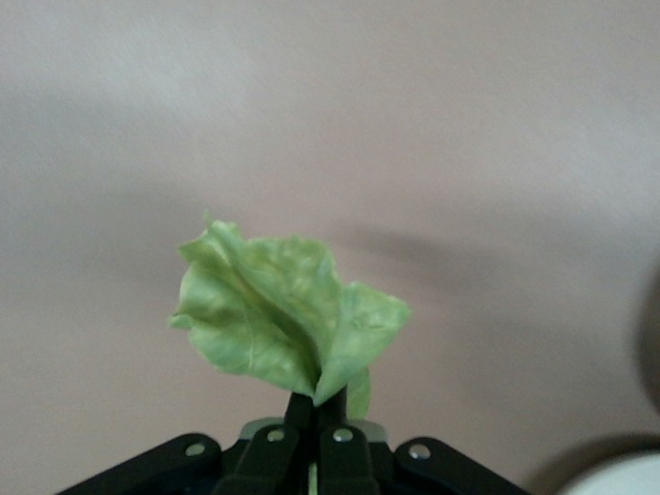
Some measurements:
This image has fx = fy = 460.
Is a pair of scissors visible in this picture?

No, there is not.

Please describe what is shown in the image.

A black robotic gripper holds a piece of crinkled green leaf, resembling lettuce, above a plain pale surface, with part of a white rounded object visible in the lower right corner.

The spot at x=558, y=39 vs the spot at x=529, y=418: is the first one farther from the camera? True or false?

False.

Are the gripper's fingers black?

Yes, they are black.

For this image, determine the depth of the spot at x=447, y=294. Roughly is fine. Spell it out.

Thirty-one centimetres.

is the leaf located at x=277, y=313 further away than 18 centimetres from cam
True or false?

False.

